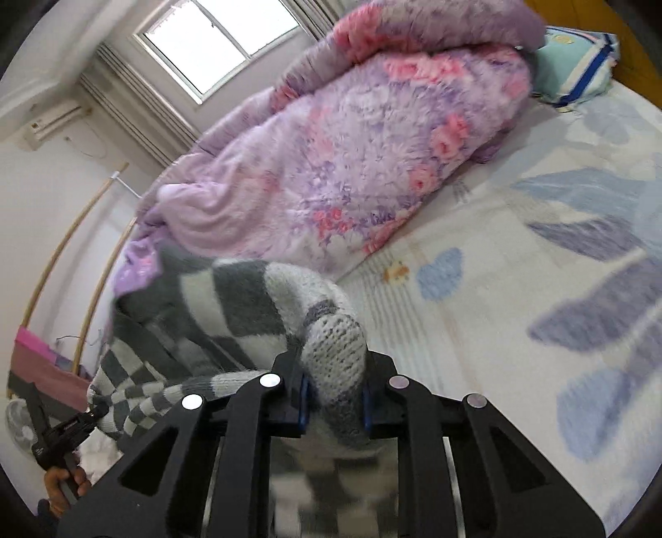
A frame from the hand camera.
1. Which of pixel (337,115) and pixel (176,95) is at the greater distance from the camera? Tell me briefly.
That would be pixel (176,95).
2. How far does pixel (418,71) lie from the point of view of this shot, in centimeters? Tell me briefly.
Roughly 29.7 cm from the viewpoint.
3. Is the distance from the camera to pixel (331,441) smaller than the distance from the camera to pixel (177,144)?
yep
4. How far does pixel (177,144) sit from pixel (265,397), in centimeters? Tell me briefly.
My estimate is 325.2 cm.
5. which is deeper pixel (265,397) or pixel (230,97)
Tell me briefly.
Pixel (230,97) is farther.
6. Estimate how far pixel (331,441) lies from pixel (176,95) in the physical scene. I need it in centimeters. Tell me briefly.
They're about 329.0 cm apart.
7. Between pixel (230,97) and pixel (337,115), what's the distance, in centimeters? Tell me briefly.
Approximately 268.2 cm.
